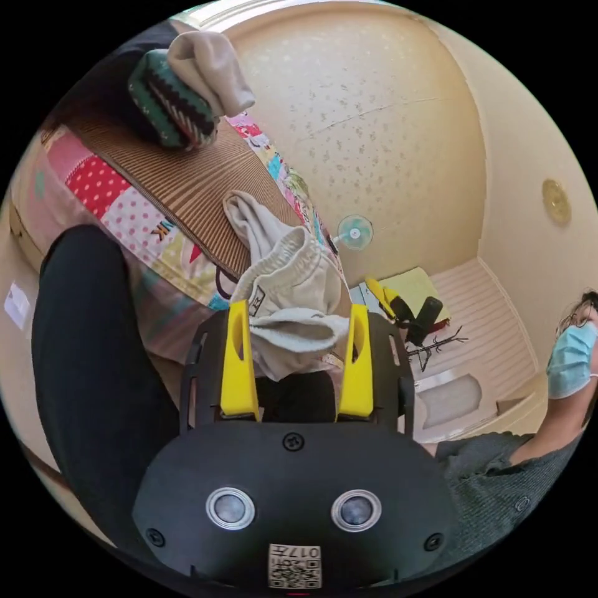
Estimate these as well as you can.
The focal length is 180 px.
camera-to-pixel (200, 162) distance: 0.3 metres.
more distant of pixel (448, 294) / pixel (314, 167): Pixel (448, 294).
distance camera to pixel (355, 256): 2.3 metres.
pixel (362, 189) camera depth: 1.6 metres.
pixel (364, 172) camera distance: 1.4 metres.
